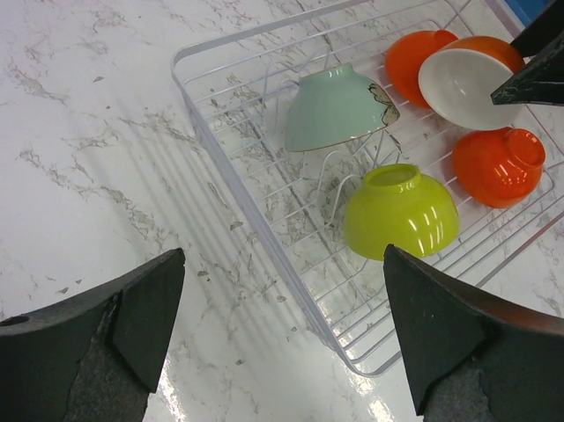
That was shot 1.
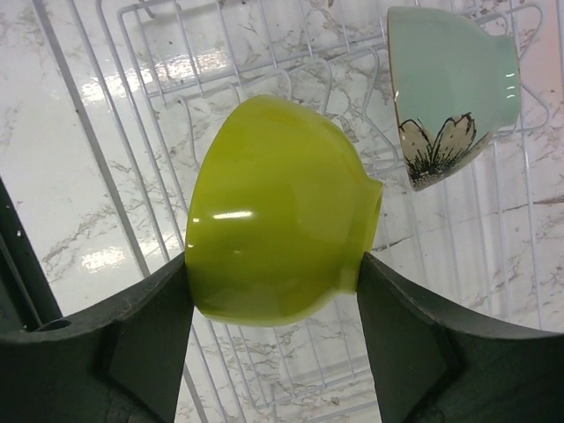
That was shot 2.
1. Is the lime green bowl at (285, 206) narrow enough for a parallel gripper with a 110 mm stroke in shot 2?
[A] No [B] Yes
[B] Yes
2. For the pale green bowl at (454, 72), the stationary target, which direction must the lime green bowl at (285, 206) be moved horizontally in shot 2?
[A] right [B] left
[A] right
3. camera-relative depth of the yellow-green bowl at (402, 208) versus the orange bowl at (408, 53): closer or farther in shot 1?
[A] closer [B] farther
[A] closer
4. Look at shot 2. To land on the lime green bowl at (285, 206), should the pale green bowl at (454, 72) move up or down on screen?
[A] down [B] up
[A] down
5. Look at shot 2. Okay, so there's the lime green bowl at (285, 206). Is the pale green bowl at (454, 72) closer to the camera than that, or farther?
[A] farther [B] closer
[A] farther
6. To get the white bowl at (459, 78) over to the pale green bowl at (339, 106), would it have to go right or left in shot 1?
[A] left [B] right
[A] left
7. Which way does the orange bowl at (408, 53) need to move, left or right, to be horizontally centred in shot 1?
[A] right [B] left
[B] left
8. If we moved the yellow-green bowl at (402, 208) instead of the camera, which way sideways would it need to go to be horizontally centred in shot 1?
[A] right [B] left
[B] left
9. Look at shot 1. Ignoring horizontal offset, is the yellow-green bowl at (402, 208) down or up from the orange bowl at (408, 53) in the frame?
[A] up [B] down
[B] down
